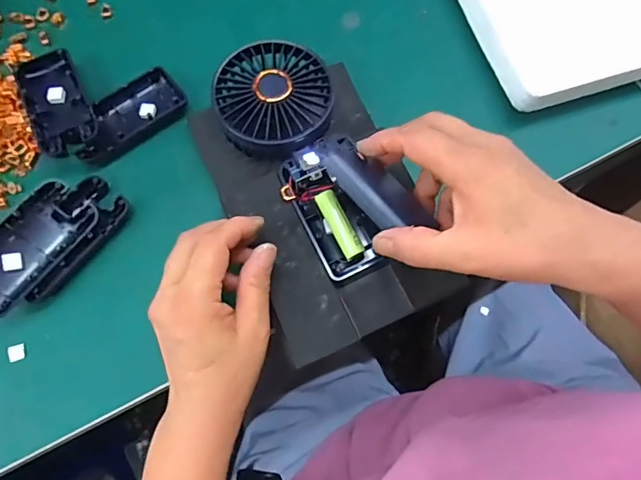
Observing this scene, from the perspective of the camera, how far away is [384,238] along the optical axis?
0.901ft

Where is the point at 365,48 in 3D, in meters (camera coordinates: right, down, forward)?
(0.039, -0.168, 0.409)

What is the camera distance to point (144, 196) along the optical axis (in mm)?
358

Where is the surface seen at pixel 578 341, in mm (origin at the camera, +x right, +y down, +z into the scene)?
(301, 119, 546)

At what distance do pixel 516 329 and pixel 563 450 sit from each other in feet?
1.288

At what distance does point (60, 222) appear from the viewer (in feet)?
1.101

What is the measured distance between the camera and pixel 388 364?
1.037 meters

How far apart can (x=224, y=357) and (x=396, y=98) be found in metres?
0.257

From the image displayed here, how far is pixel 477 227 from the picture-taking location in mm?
244

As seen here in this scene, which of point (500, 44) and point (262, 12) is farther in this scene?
point (262, 12)

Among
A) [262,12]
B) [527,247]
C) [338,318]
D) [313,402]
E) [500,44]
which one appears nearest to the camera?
[527,247]

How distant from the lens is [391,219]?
28.3cm

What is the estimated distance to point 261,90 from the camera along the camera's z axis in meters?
0.328

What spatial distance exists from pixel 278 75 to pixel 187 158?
10.2 centimetres

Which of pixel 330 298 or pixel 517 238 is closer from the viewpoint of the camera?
pixel 517 238

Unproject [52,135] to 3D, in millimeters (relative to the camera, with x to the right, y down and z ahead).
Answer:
(-199, -77, 345)

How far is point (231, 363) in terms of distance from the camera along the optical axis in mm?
266

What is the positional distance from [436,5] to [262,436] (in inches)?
18.77

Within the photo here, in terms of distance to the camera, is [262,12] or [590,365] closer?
[262,12]

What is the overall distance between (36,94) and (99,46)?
2.78 inches

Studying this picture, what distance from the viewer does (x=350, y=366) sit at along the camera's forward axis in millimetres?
557

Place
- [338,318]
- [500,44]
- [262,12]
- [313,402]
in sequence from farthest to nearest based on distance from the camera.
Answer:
[313,402] → [262,12] → [500,44] → [338,318]

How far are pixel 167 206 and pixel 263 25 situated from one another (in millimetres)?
187
